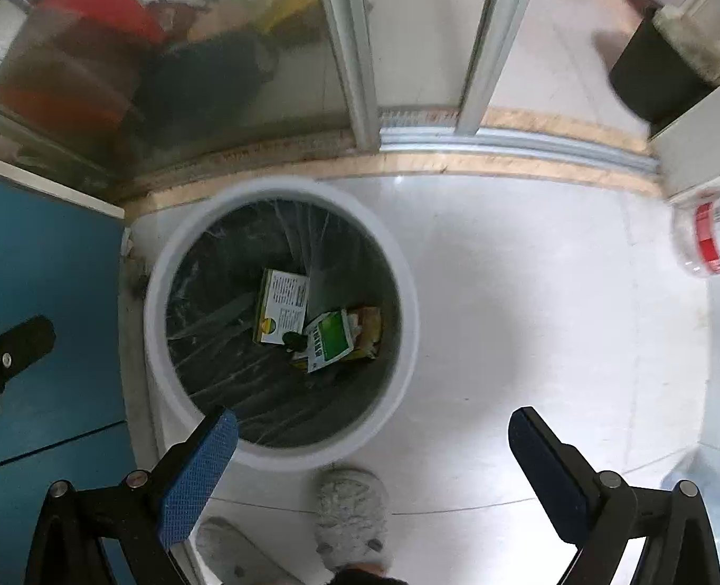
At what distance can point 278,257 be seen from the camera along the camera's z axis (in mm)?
380

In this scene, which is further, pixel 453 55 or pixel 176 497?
pixel 453 55

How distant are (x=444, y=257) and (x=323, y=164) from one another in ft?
0.840

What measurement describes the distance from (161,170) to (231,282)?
0.377 metres

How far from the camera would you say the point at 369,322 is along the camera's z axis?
374 mm

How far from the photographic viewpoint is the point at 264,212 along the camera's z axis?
0.288m

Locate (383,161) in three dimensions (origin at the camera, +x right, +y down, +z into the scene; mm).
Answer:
(37, -220, 515)

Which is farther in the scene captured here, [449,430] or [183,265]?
[449,430]

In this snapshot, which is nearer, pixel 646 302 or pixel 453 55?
pixel 453 55

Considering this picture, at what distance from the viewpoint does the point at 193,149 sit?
48.3 centimetres

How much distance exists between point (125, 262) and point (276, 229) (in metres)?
0.368

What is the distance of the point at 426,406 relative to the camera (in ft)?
1.560

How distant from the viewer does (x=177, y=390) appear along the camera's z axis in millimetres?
258

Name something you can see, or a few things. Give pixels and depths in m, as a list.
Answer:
- yellow-brown packet [370, 326]: 0.372 m
- pale tiled floor [533, 300]: 0.472 m

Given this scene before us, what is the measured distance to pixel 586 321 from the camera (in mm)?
458

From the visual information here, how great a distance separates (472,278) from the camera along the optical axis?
48.6 centimetres

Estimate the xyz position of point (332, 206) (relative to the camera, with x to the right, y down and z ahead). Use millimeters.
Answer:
(-23, -69, 258)

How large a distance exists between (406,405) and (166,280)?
379 mm
